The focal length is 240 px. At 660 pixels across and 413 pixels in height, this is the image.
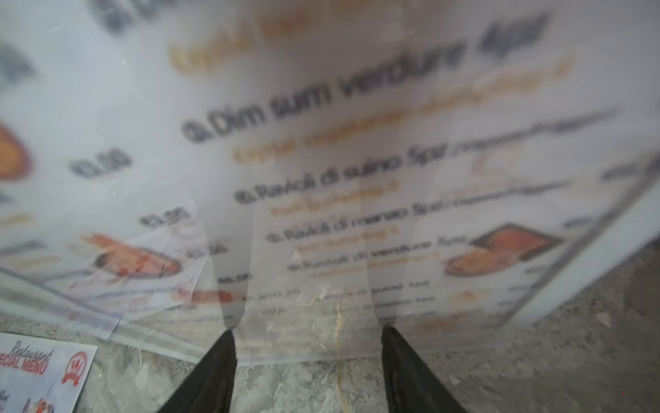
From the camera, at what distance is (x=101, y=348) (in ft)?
0.60

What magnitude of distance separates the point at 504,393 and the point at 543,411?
1.5 centimetres

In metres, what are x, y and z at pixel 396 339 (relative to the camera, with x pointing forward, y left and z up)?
(0.087, -0.023, -0.044)

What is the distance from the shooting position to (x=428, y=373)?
72 millimetres

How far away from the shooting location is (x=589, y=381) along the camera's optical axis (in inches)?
4.83

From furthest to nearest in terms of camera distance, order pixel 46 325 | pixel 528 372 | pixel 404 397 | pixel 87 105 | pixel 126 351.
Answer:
pixel 46 325 > pixel 126 351 > pixel 528 372 > pixel 404 397 > pixel 87 105

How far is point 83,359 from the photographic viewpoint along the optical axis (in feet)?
0.59

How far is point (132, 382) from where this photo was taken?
16.6cm

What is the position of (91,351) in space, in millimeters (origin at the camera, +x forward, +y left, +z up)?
(182, 198, -112)

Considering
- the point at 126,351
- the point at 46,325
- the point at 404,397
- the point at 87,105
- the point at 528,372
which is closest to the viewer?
the point at 87,105

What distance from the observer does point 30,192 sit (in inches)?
1.68

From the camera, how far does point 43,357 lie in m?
0.19

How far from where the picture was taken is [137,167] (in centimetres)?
4.1

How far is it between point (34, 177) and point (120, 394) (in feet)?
0.68

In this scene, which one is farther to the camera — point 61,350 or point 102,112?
point 61,350

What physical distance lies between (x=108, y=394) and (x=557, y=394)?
11.09 inches

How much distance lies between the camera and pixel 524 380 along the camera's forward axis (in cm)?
12.7

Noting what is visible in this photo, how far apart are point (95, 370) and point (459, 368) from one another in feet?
0.86

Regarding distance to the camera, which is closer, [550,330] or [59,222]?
[59,222]

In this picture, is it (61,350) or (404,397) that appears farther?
(61,350)

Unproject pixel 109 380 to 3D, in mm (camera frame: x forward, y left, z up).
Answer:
(170, 170, -125)

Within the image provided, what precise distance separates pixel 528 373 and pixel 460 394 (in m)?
0.03
